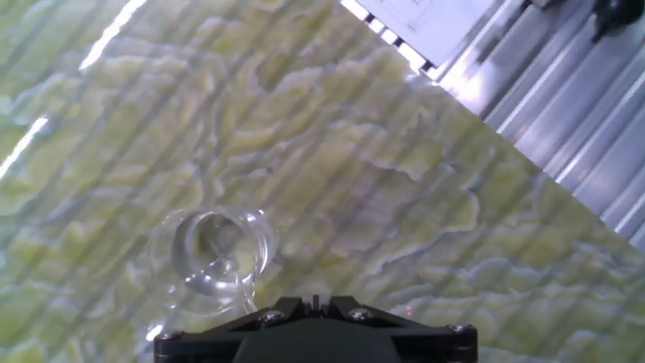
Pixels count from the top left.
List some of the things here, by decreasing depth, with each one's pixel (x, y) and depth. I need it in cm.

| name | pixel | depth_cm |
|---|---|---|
| clear glass beaker | [202, 261] | 49.7 |
| silver metal profile | [533, 72] | 49.0 |

